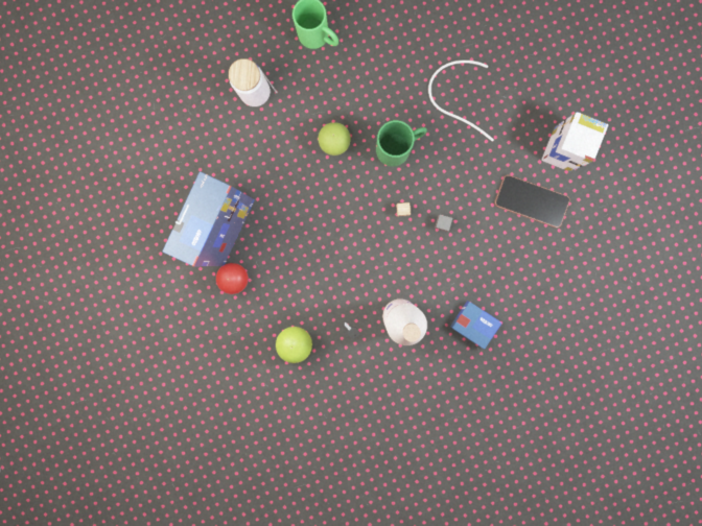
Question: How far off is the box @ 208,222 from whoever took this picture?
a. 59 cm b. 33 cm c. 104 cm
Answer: c.

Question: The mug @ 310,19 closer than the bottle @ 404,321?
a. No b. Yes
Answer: a.

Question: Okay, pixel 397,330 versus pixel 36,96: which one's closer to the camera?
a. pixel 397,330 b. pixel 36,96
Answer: a.

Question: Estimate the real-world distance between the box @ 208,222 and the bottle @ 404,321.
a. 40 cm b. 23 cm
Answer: a.

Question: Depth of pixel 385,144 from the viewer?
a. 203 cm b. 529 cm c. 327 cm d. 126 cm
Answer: d.

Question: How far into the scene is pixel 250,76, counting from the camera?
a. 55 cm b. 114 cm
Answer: b.

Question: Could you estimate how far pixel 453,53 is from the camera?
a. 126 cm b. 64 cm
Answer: a.

